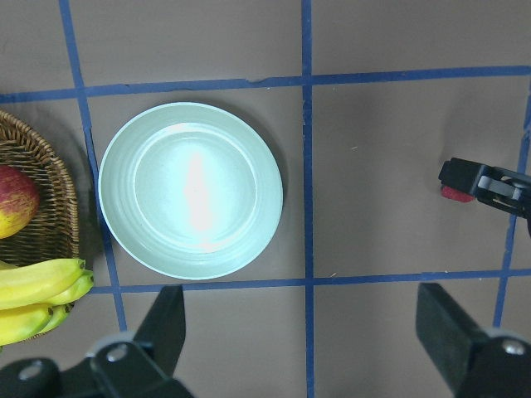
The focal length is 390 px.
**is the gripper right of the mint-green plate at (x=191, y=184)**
yep

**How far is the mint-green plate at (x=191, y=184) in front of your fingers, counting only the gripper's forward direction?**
approximately 27.1 centimetres

